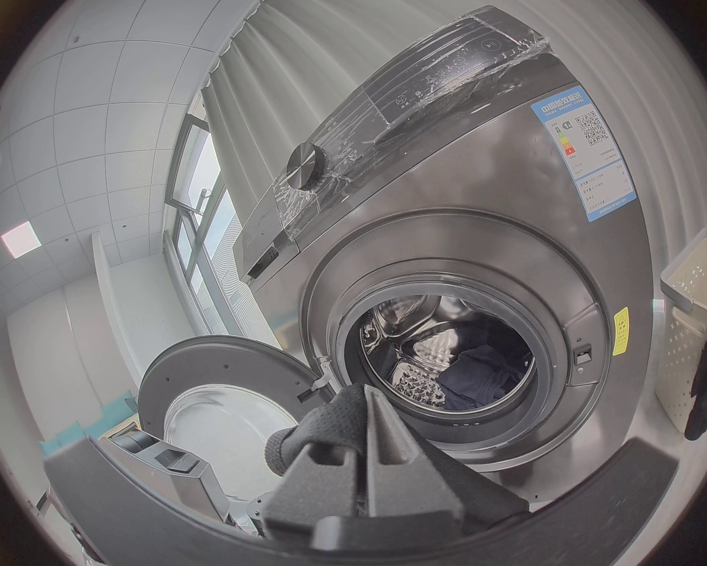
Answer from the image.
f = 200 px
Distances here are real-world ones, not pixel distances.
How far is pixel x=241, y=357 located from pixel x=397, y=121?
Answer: 15.3 in
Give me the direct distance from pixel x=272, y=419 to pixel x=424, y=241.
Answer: 14.6 in
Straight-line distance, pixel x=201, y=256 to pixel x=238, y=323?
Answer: 41.7 in
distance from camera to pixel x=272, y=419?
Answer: 11.7 in
